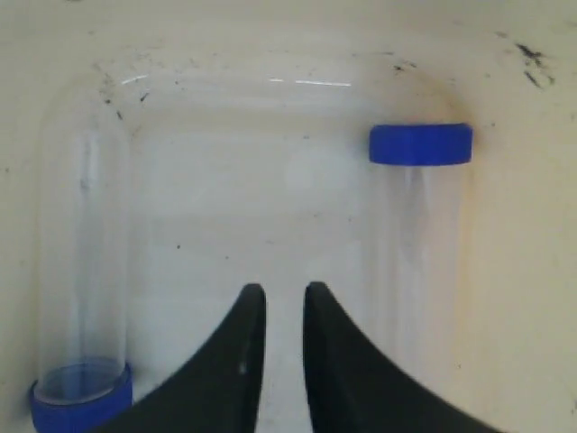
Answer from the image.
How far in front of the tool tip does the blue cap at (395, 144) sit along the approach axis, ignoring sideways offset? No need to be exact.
5 centimetres or so.
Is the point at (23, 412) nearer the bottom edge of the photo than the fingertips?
Yes.
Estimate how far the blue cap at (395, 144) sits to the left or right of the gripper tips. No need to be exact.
Approximately 4 centimetres to the right.
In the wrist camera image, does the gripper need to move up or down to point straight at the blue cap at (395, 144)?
Needs to go up.
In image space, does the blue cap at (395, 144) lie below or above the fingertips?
In the 2D image, the blue cap at (395, 144) is above the fingertips.
